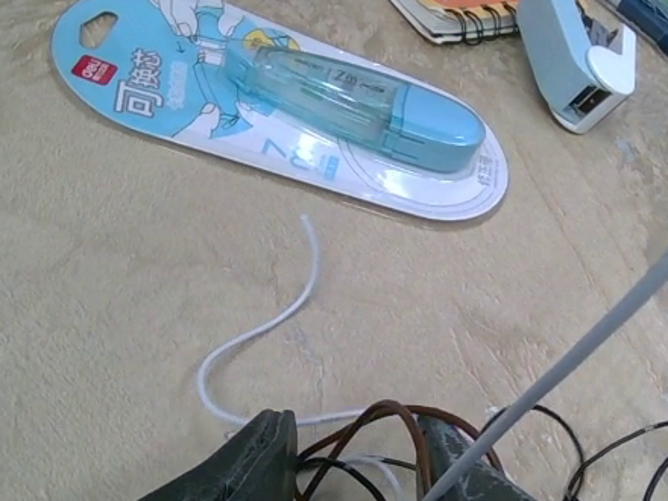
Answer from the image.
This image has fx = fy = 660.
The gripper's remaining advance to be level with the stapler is 18.1 centimeters.
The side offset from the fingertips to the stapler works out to 8.8 centimeters right.
